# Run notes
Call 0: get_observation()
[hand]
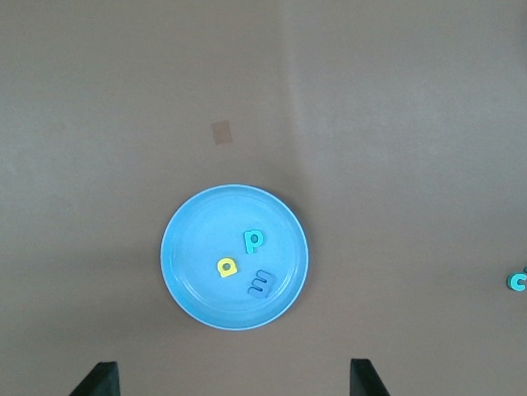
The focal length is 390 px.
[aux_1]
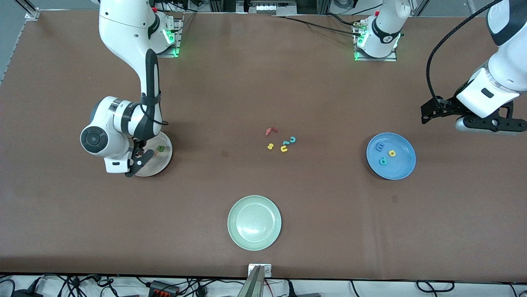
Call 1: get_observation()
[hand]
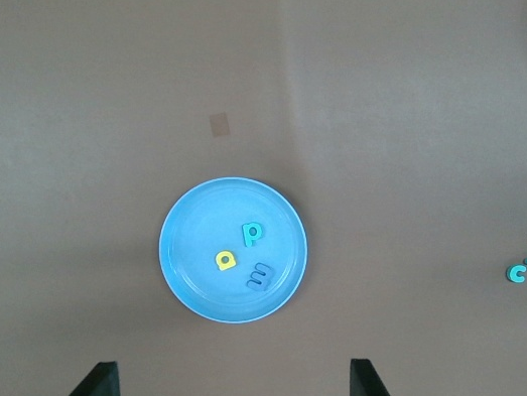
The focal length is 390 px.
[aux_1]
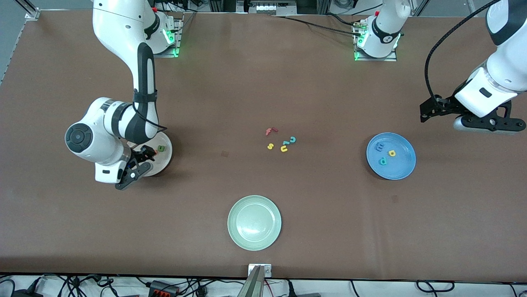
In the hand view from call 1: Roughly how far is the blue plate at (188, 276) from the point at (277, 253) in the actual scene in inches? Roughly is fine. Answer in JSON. {"answer_in": 5}
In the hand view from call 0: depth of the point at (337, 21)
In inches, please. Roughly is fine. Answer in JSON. {"answer_in": 21}
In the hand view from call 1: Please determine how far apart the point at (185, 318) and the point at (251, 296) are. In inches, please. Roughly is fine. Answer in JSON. {"answer_in": 4}
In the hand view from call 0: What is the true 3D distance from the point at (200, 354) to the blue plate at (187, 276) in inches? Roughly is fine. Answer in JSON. {"answer_in": 5}
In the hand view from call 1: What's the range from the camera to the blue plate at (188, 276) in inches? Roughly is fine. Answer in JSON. {"answer_in": 21}
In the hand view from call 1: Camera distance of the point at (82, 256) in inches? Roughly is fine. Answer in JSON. {"answer_in": 21}
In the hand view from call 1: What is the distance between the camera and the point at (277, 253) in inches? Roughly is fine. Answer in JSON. {"answer_in": 21}
